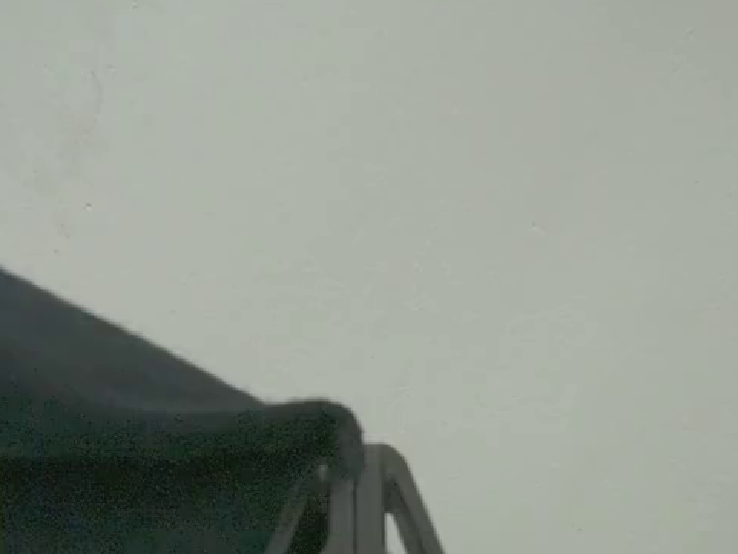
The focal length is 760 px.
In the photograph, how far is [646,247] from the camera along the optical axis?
0.26m

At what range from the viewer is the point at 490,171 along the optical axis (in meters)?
0.27

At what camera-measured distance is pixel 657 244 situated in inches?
10.17

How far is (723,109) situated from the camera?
10.49 inches

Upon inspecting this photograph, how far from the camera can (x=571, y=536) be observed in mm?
190

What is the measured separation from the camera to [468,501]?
187mm

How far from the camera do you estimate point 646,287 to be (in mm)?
252

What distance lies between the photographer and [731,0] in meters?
0.26
